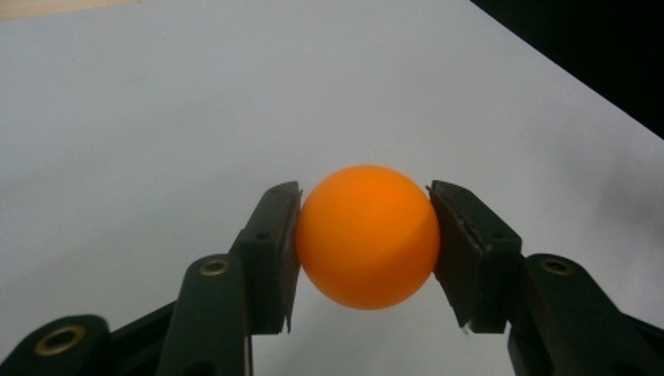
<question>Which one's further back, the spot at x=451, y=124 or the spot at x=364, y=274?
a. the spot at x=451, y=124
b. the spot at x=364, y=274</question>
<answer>a.</answer>
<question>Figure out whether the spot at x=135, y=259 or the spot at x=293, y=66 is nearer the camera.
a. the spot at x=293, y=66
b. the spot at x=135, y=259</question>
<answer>b.</answer>
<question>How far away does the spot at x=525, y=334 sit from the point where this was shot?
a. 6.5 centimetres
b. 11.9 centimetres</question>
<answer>a.</answer>
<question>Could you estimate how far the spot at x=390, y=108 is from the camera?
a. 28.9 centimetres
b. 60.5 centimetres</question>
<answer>a.</answer>
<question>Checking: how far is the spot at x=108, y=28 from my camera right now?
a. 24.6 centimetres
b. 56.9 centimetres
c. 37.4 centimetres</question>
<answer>a.</answer>
